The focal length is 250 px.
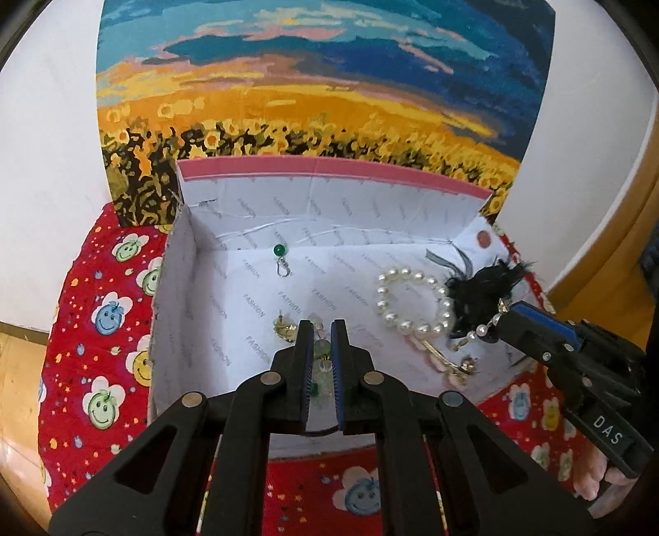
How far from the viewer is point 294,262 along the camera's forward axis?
218mm

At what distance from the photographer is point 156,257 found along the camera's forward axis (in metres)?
0.194

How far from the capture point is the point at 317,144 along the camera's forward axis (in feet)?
0.689

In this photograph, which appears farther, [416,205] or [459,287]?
[416,205]

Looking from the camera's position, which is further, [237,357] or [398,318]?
[398,318]

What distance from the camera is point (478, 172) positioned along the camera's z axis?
0.260 m

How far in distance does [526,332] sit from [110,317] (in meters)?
0.288

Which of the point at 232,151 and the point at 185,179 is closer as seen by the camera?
the point at 185,179

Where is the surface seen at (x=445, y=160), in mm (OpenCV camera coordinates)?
(139, -115, 243)

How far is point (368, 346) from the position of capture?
0.576 feet

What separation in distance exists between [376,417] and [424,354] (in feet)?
0.421

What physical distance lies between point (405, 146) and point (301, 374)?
0.230 metres

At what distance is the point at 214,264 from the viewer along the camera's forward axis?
0.201 m

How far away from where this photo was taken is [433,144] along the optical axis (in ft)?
0.744

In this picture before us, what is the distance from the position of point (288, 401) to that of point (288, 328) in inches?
3.88

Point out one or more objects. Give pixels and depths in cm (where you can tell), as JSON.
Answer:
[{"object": "pink-rimmed box", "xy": [330, 169], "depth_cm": 17.1}, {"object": "sunflower painting", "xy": [313, 83], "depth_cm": 17.0}, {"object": "red smiley-flower cloth", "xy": [103, 322]}]

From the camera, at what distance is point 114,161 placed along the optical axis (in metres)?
0.165

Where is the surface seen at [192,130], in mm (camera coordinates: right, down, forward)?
(-109, -113, 175)
